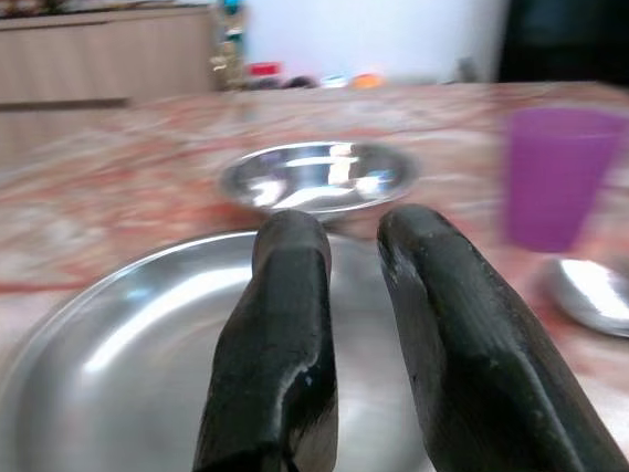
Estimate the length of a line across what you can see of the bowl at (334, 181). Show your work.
Real size ≈ 14.2 cm
Opposite edges: (221, 181), (415, 181)
Size in the image = 415 − 221 = 194 px
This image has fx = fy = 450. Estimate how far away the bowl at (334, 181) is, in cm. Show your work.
Depth = focal length × real size / size in the image = 450 × 14.2 / 194 = 32.9 cm
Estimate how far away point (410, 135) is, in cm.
56.9
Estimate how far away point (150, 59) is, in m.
1.054
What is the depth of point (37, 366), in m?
0.201
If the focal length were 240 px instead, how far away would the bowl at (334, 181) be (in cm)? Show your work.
Depth = focal length × real size / size in the image = 240 × 14.2 / 194 = 17.6 cm
